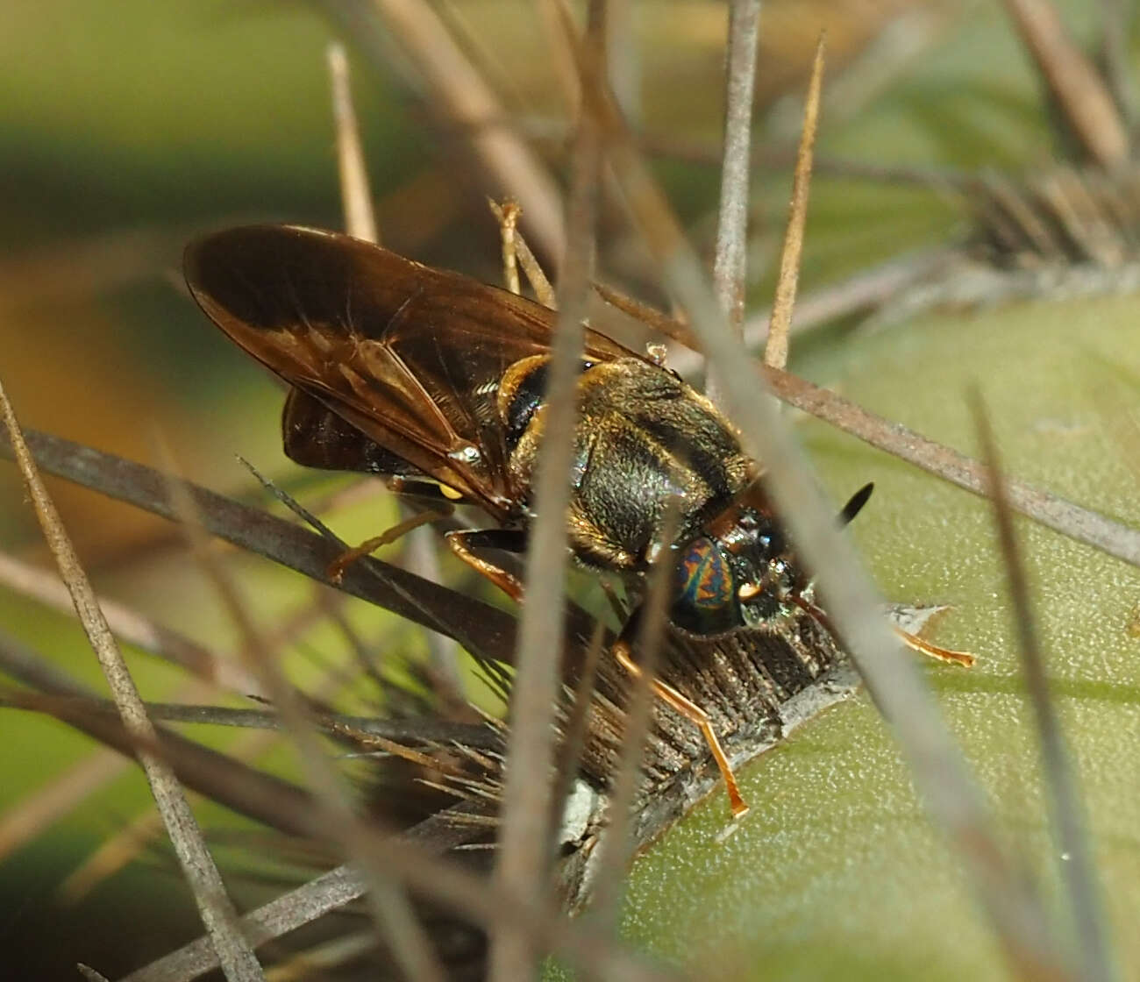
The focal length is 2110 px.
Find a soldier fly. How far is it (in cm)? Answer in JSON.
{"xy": [487, 425], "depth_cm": 4.9}
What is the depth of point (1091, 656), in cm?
4.0
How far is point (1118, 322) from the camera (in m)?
0.053
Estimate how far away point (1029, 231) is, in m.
0.059
